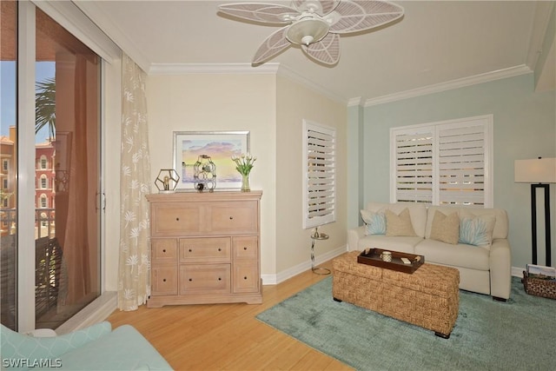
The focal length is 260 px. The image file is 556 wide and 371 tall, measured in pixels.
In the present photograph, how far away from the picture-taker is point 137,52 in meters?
2.97

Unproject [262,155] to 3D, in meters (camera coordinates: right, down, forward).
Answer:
(-0.21, -0.42, 3.52)

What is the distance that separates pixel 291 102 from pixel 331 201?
1881mm

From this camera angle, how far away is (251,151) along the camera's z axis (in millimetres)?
3498

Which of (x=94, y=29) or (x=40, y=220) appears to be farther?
(x=94, y=29)

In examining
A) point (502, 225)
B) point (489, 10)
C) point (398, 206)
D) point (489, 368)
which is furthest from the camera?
point (398, 206)

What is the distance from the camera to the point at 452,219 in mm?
3541

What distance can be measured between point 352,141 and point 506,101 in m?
2.29

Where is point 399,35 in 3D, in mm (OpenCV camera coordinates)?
(1299, -1611, 2742)

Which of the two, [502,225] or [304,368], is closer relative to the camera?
[304,368]

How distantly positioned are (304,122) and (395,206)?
81.7 inches

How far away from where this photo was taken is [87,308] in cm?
266

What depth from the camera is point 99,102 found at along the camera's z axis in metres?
3.02

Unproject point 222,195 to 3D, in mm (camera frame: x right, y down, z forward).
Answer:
(-627, 119, 2908)

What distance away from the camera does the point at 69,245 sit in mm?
2506

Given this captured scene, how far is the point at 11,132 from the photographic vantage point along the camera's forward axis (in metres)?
1.91

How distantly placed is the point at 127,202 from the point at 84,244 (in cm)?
59

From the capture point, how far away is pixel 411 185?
4.56 m

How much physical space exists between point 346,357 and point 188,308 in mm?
1748

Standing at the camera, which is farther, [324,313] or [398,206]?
[398,206]

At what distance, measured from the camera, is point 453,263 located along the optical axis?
322cm

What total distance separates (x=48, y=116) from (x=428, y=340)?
12.8 ft

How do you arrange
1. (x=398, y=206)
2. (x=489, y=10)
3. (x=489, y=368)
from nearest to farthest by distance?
(x=489, y=368) < (x=489, y=10) < (x=398, y=206)
